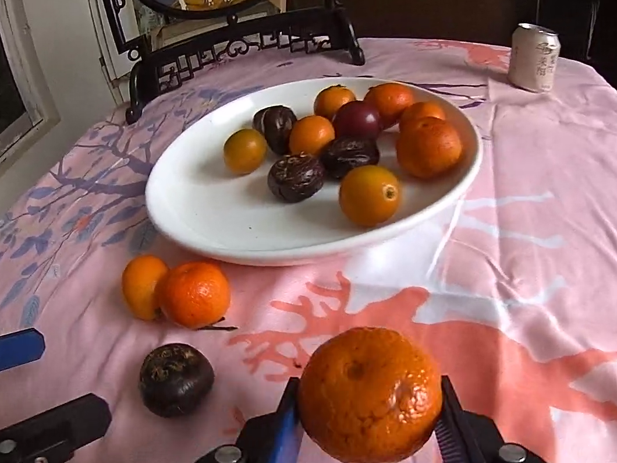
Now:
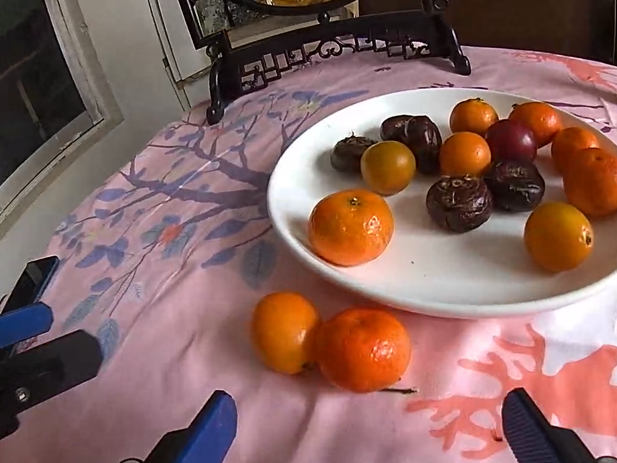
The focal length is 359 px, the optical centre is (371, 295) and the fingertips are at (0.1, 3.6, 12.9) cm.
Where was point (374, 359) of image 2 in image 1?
[190, 297]
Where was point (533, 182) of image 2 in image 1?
[363, 153]
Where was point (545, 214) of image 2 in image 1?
[354, 176]
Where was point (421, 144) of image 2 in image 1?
[273, 130]
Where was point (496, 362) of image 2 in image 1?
[305, 303]
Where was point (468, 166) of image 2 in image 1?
[309, 145]
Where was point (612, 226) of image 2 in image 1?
[437, 185]
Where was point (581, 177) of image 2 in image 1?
[408, 144]
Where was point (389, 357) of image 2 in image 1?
[203, 295]
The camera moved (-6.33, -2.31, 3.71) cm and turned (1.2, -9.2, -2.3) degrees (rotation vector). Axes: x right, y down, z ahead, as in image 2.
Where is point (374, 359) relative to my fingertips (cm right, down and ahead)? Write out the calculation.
Same point in image 1: (190, 297)
Lens distortion: too large to triangulate
Depth ≈ 13.9 cm
Right of the camera = (x − centre x) × depth ÷ focal length = (374 − 371) × 13.9 ÷ 359 = 0.1 cm
Down from the camera = (y − centre y) × depth ÷ focal length = (359 − 295) × 13.9 ÷ 359 = 2.5 cm
From the fingertips = (right, down, depth) − fingertips = (0.1, 2.5, 13.9) − (0.1, 3.6, 12.9) = (0.0, -1.1, 1.0) cm
Between the fingers? maybe
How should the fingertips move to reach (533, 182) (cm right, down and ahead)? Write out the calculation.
Same point in image 1: (363, 153)
Lens distortion: too large to triangulate
Depth ≈ 19.6 cm
Right of the camera ≈ 9.9 cm
Down from the camera ≈ -6.9 cm
From the fingertips = (right, down, depth) − fingertips = (9.9, -6.9, 19.6) − (0.1, 3.6, 12.9) = (9.8, -10.5, 6.7) cm
Between the fingers? no
